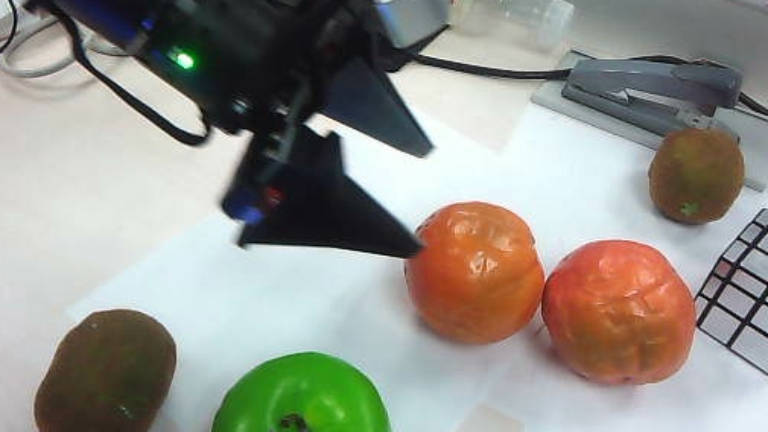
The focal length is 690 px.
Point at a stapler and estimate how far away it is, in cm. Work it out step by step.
Pixel: (637, 99)
Edges: (648, 145), (679, 64)
Apparent size = √((679 - 648)² + (145 - 64)²) = 87 px
True size ≈ 6.4 cm
Distance from the camera = focal length · true size / apparent size = 690 · 6.4 / 87 = 50.8 cm
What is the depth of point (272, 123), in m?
0.287
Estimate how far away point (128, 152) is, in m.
0.501
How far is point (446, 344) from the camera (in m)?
0.395
